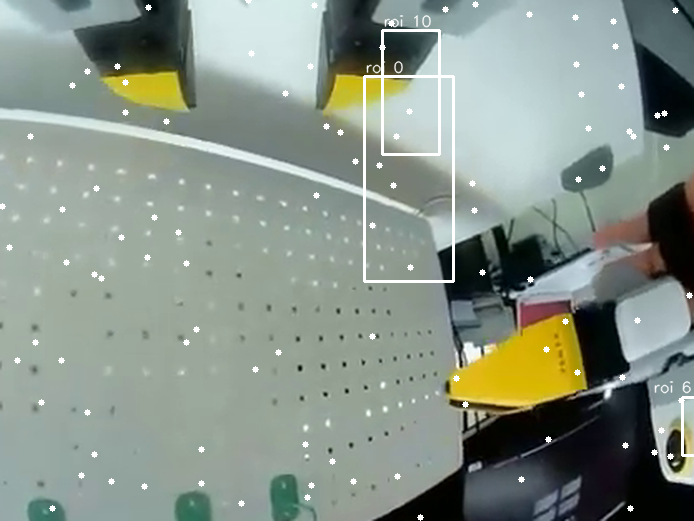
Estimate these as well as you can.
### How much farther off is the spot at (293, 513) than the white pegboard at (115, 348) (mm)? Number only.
46

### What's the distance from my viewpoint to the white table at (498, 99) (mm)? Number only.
299

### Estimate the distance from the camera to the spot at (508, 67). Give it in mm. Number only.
258

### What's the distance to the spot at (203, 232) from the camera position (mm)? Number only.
263

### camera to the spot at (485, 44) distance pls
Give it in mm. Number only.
232

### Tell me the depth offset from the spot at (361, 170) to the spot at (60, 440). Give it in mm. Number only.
-252

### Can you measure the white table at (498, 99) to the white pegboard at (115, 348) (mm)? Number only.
388

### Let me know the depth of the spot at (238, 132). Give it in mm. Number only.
292

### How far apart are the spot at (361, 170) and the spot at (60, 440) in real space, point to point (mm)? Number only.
380

